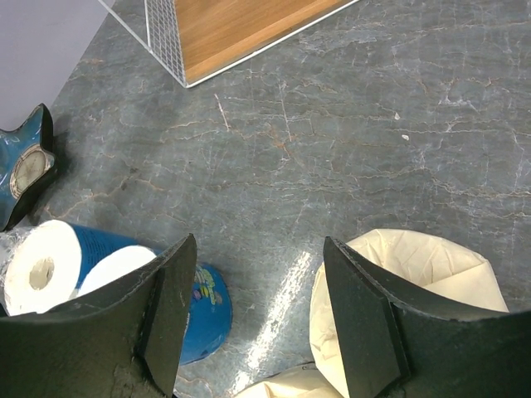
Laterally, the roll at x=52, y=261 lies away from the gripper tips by 213 millimeters to the left.
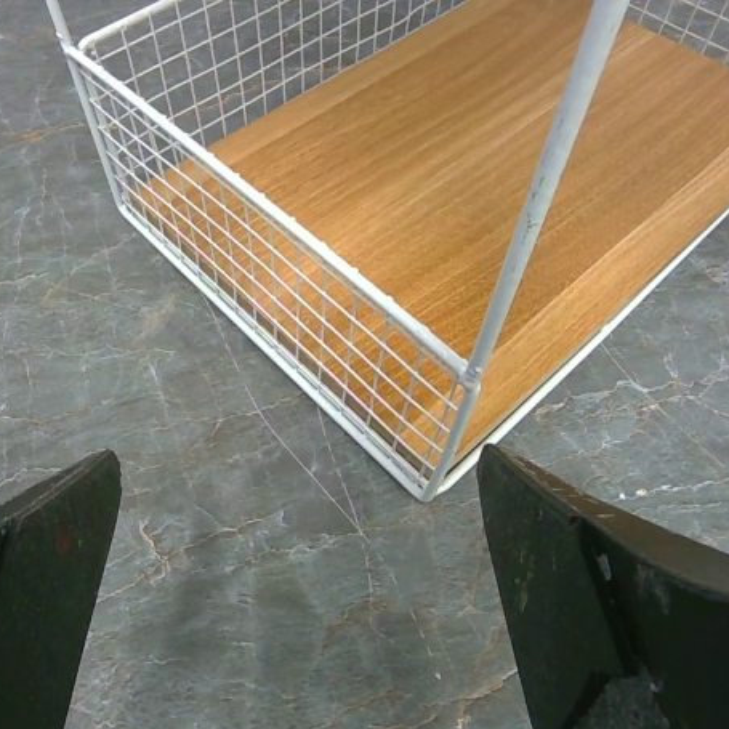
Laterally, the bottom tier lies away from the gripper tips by 49 millimeters to the right.
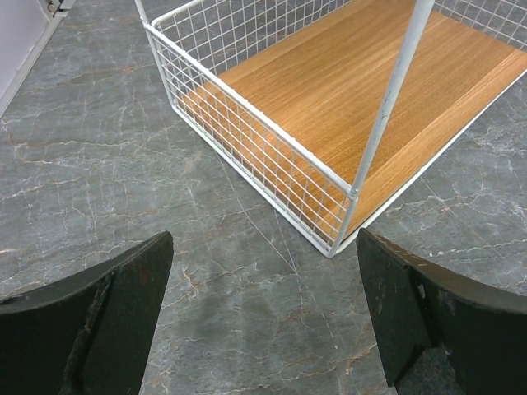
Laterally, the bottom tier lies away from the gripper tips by 49 millimeters to the right.
